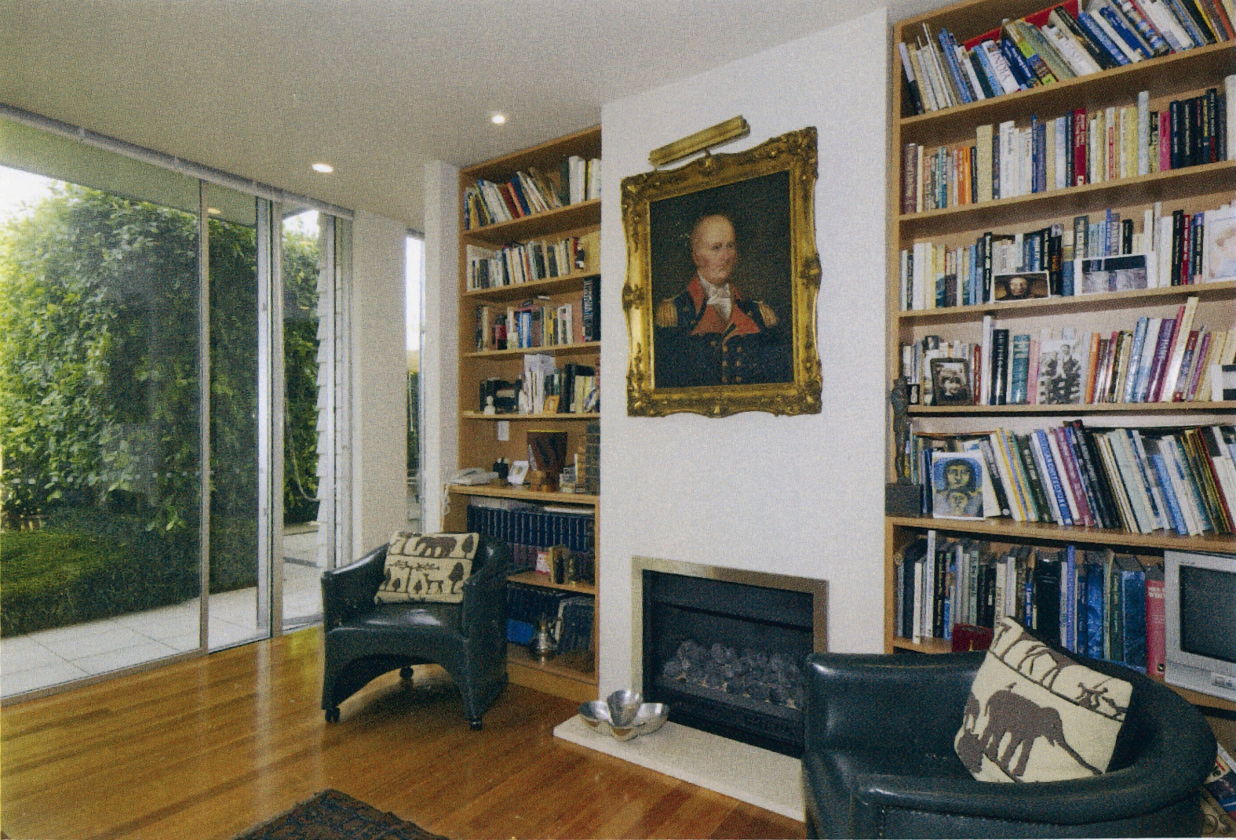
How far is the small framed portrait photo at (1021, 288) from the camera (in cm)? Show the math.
Endpoints: (992, 287), (1049, 284)
Physical size ~ 18.9 cm
Apparent size = sqrt((1049 - 992)**2 + (287 - 284)**2) = 57 px
Focal length ~ 660 px
Distance = focal length * physical size / apparent size = 660 * 18.9 / 57 = 218.8 cm
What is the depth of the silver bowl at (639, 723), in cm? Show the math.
Endpoints: (589, 725), (668, 707)
Physical size ~ 34.0 cm
Apparent size = sqrt((668 - 589)**2 + (725 - 707)**2) = 81 px
Distance = focal length * physical size / apparent size = 660 * 34.0 / 81 = 277.0 cm
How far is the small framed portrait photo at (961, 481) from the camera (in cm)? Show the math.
Endpoints: (958, 452), (958, 519)
Physical size ~ 22.7 cm
Apparent size = 519 - 452 = 67 px
Distance = focal length * physical size / apparent size = 660 * 22.7 / 67 = 223.6 cm
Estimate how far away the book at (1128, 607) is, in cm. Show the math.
Endpoints: (1128, 556), (1128, 666)
Physical size ~ 33.1 cm
Apparent size = 666 - 556 = 110 px
Distance = focal length * physical size / apparent size = 660 * 33.1 / 110 = 198.6 cm
